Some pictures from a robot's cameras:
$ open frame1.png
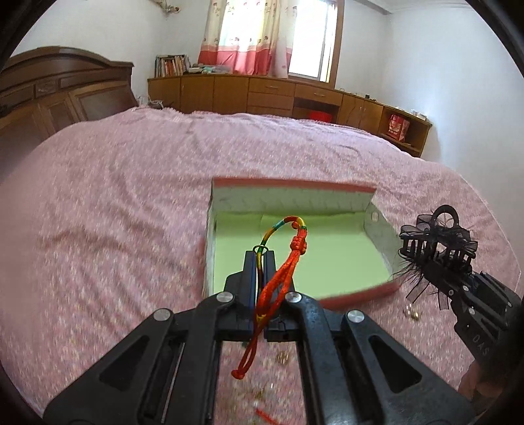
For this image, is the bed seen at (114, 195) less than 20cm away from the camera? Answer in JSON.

{"value": false}

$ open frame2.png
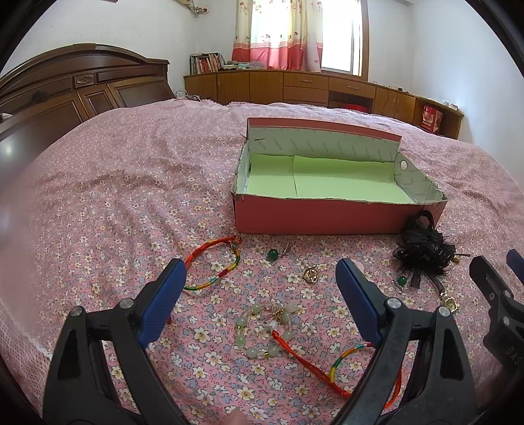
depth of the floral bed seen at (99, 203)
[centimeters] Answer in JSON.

{"value_cm": 24.4}

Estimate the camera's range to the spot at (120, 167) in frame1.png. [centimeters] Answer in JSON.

{"value_cm": 41.4}

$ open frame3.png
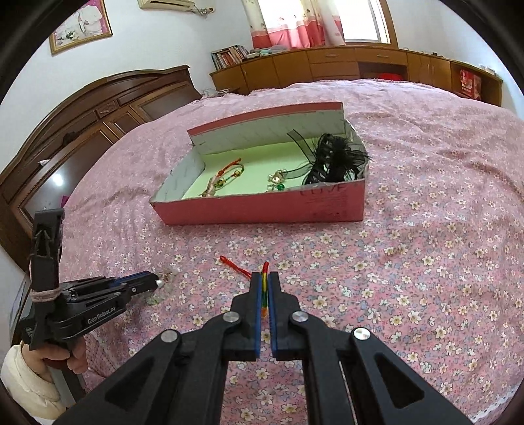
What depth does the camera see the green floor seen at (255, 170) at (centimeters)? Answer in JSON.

{"value_cm": 31.3}

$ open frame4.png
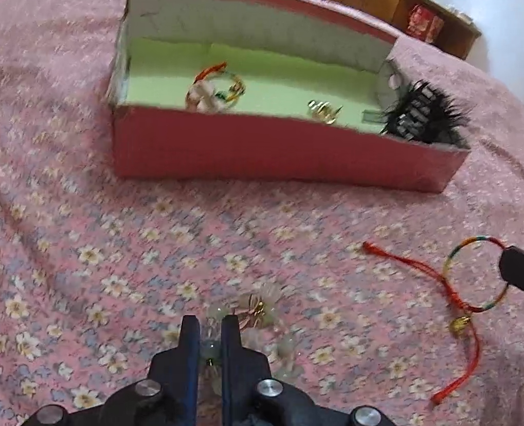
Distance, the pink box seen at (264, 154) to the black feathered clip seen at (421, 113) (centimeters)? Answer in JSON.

{"value_cm": 16.8}

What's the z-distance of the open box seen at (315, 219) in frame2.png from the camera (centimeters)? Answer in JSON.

{"value_cm": 19.0}

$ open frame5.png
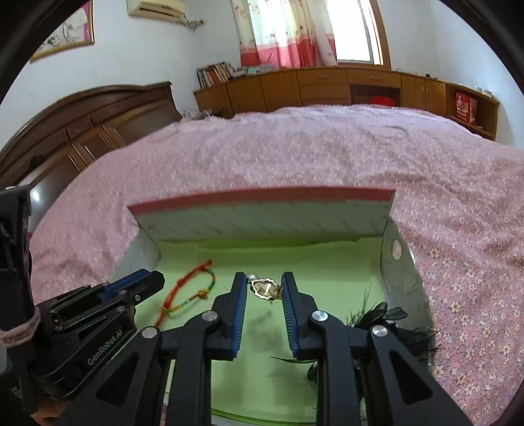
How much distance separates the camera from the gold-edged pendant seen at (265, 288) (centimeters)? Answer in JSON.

{"value_cm": 11.5}

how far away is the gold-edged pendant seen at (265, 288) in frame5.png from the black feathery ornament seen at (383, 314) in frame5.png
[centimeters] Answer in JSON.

{"value_cm": 6.8}

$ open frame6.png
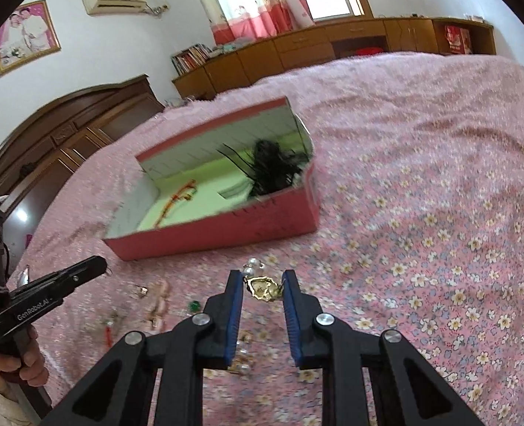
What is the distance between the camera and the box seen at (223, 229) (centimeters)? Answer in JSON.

{"value_cm": 20.3}

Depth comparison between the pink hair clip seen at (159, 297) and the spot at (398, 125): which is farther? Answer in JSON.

{"value": "spot at (398, 125)"}

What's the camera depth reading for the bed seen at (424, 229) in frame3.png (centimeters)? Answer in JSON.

{"value_cm": 15.0}

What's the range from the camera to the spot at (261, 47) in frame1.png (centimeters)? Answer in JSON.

{"value_cm": 177.4}

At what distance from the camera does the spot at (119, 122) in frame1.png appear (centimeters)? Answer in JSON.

{"value_cm": 66.4}

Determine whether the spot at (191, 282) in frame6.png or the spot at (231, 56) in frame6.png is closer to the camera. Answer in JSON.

{"value": "spot at (191, 282) in frame6.png"}

